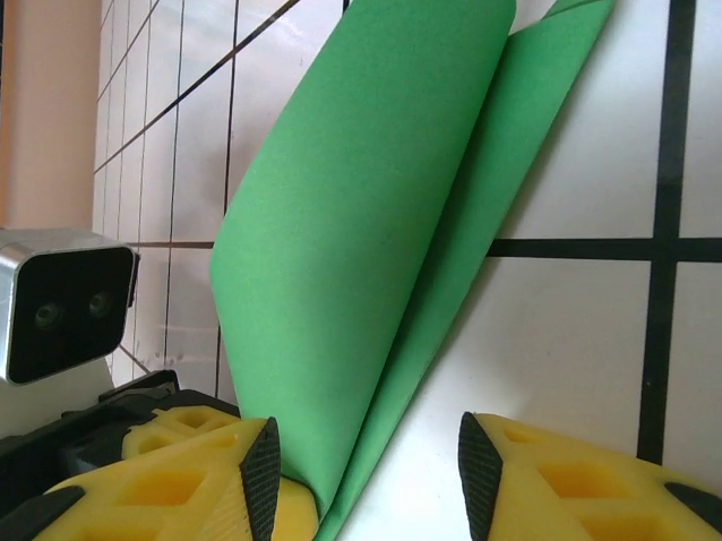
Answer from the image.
> Determine whether point (482, 57) is positioned at a distance of less than 20 cm from the camera.
yes
> Determine whether point (354, 487) is positioned at a distance of less than 20 cm from the camera.
yes
> Determine whether point (388, 243) is positioned at a distance of less than 20 cm from the camera.
yes
> Determine whether point (642, 187) is positioned at a distance of less than 4 cm from the camera.
no
